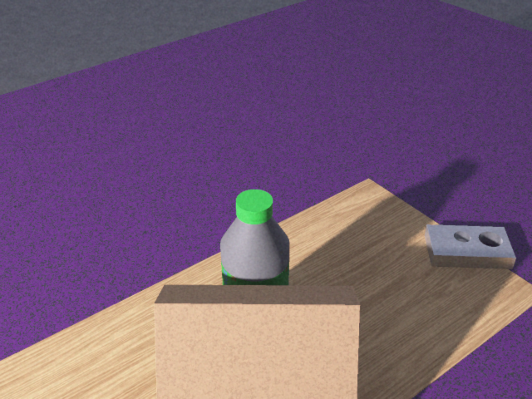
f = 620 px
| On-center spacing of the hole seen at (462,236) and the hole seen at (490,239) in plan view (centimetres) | 3.0 cm |
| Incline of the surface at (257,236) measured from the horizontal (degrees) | 61 degrees |
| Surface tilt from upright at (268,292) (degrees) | 63 degrees |
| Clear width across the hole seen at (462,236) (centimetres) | 1.8 cm |
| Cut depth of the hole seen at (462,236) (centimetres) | 1.0 cm |
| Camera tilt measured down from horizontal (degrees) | 38 degrees |
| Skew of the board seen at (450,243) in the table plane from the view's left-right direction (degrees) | 3 degrees |
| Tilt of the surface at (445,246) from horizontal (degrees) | 0 degrees |
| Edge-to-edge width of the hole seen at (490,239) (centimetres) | 2.5 cm |
